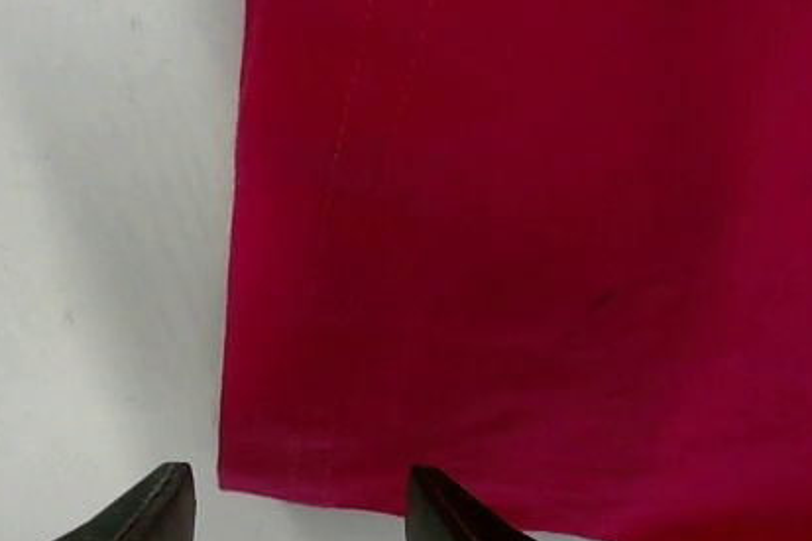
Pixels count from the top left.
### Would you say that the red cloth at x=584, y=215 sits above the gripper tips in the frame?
Yes.

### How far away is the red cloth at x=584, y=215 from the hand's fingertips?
About 2.8 in straight-line.

